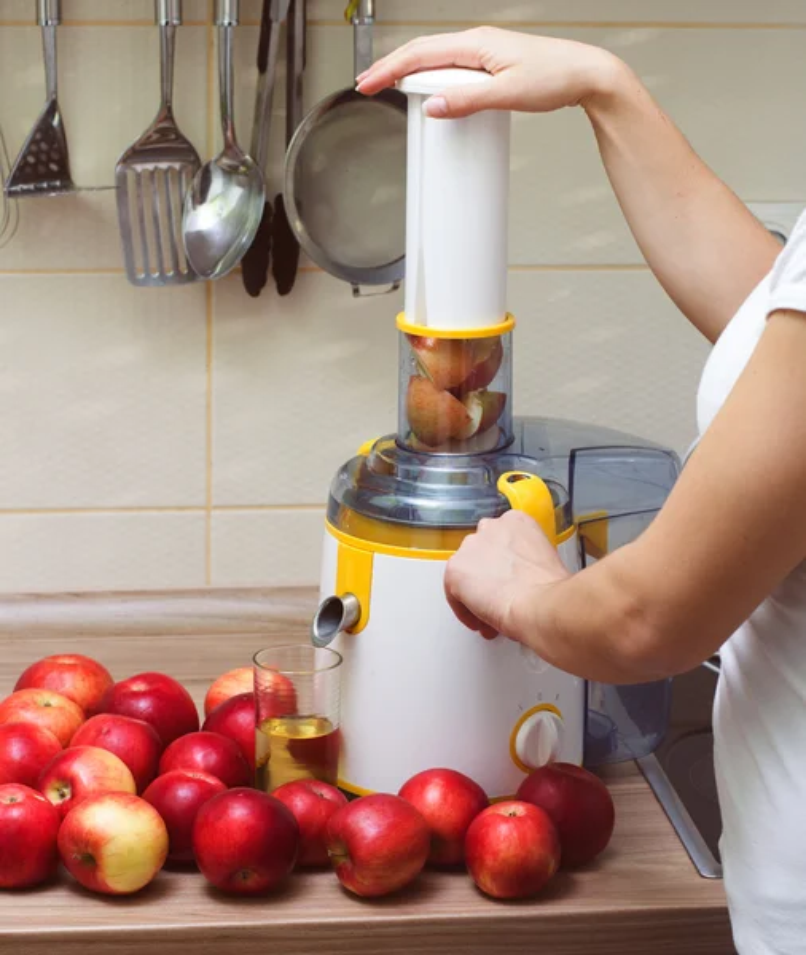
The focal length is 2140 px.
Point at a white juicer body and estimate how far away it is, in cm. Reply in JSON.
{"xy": [443, 689], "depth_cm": 158.2}
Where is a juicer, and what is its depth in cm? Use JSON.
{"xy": [457, 491], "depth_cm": 159.4}
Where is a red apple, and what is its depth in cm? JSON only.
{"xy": [113, 842], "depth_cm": 149.5}
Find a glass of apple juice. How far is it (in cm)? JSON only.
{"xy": [297, 715], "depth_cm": 162.4}
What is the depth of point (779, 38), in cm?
200.1
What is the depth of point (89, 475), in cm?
205.9
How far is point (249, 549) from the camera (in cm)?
209.9
